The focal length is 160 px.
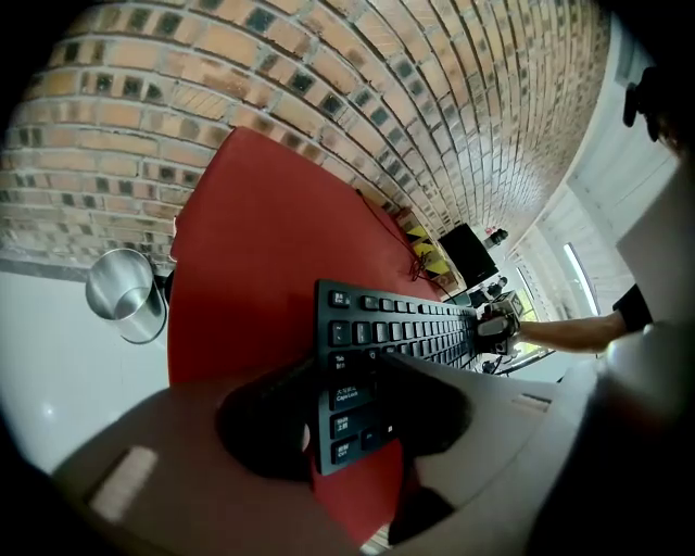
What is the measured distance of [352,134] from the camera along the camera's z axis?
337 mm

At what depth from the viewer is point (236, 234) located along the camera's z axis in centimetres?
13.4

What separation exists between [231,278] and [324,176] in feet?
1.15

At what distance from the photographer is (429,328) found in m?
0.14

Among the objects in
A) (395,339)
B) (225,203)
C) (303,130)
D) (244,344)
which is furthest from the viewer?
(303,130)

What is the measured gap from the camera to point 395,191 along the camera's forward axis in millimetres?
568

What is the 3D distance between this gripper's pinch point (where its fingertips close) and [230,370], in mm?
85

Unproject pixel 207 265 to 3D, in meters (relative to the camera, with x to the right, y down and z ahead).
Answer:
(-0.104, -0.007, 0.104)

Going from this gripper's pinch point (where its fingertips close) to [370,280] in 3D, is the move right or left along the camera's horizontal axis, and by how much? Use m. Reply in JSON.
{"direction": "right", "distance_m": 0.032}

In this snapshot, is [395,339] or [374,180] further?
[374,180]

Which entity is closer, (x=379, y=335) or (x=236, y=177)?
(x=379, y=335)

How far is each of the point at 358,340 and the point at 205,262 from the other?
127mm

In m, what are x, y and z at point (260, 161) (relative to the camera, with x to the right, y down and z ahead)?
(-0.138, -0.183, 0.217)

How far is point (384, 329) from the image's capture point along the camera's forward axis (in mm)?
116

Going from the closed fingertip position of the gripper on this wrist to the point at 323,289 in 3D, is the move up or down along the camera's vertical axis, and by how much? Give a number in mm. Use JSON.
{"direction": "up", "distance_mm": 44}

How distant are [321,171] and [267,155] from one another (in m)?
0.17

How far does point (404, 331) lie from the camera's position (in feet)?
0.41

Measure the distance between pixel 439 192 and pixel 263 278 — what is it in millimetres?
803

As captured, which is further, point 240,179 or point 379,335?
point 240,179

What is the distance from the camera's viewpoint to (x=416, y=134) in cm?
36.9

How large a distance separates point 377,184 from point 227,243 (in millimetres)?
524

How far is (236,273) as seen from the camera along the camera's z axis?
0.387 feet

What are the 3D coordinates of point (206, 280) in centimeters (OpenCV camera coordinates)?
(-10.0, 0.5, 9.9)

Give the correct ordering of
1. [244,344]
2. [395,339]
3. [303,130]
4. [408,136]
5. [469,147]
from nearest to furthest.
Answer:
[244,344] < [395,339] < [303,130] < [408,136] < [469,147]

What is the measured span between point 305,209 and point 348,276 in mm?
120

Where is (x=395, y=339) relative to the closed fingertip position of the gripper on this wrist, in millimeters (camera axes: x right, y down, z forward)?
(31, -4, 8)

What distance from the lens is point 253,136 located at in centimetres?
24.2
